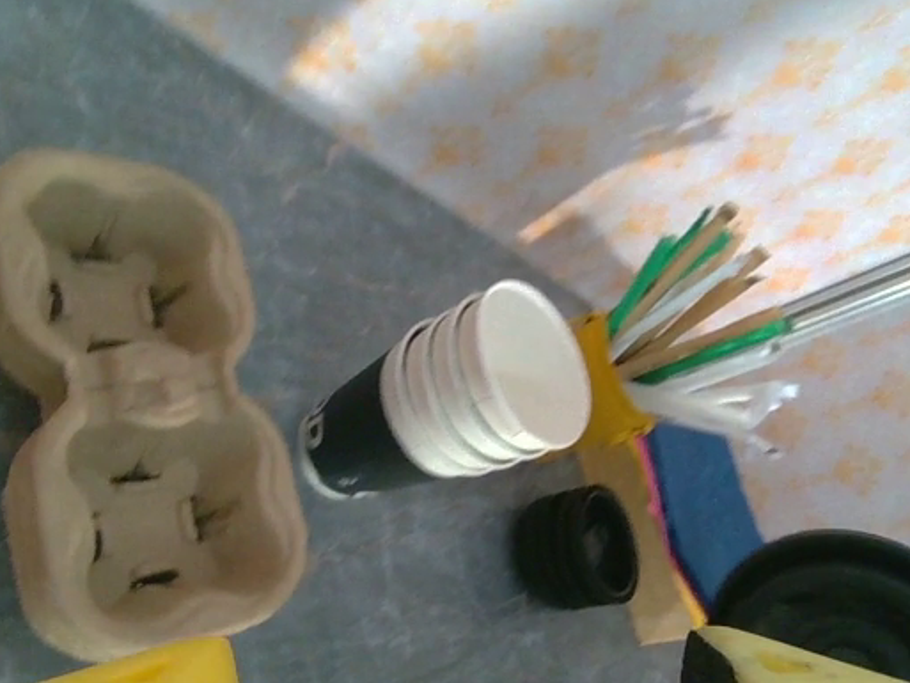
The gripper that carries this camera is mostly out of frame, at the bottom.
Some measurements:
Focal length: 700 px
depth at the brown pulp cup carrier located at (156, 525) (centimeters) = 30.8
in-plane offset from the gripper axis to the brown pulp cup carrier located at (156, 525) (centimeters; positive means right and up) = (-13.6, -10.9)
